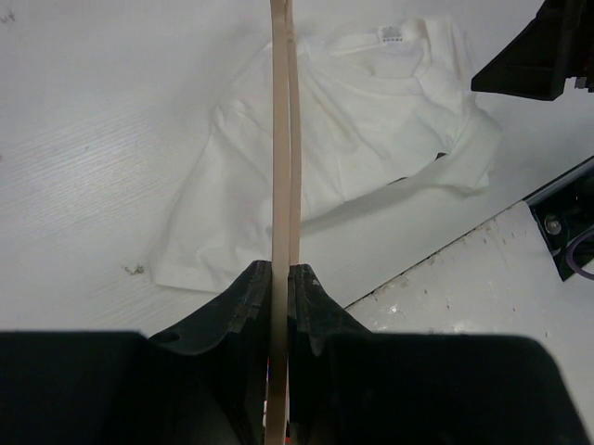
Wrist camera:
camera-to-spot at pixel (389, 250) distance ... 0.426 meters
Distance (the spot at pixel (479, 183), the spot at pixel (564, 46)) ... 0.216 meters
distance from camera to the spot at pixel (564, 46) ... 0.268 meters
